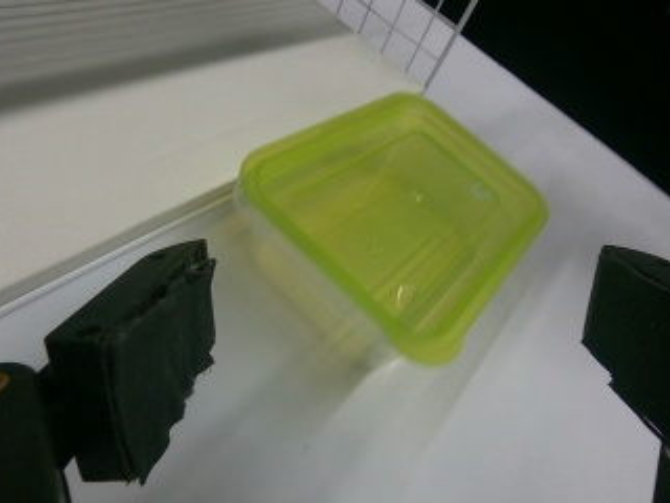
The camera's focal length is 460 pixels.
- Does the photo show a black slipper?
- no
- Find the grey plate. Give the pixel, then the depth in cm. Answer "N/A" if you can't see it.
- N/A
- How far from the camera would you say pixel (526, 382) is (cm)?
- approximately 23.0 cm
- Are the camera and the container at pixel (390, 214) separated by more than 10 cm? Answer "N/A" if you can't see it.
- yes
